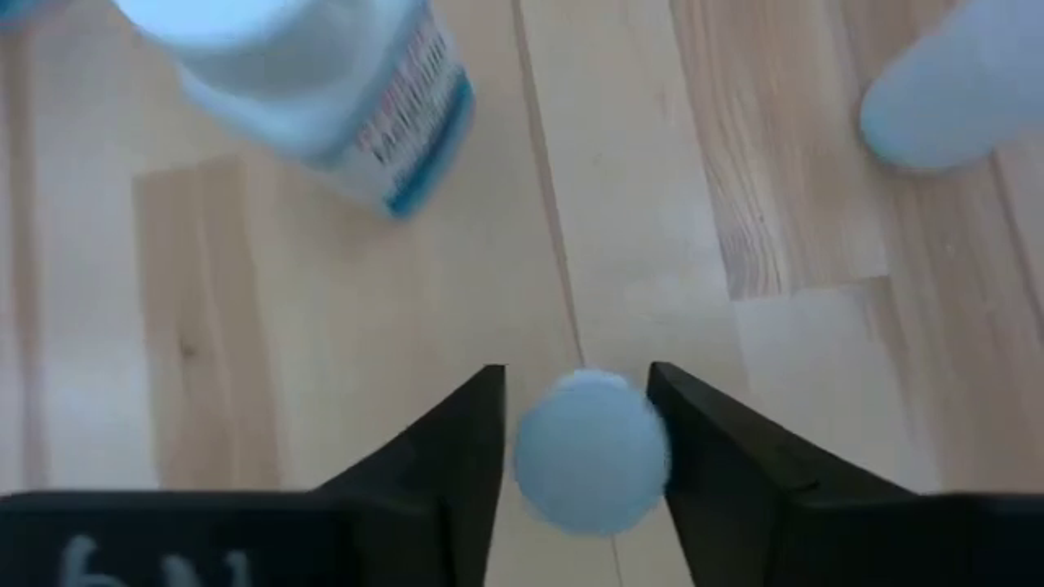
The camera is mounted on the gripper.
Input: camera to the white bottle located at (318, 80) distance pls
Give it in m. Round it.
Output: 0.09 m.
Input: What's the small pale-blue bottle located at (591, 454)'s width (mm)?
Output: 25 mm.
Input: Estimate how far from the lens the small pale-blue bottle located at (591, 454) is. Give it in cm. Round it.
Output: 9 cm.
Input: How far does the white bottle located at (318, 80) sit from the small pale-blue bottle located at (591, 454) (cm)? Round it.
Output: 8 cm.
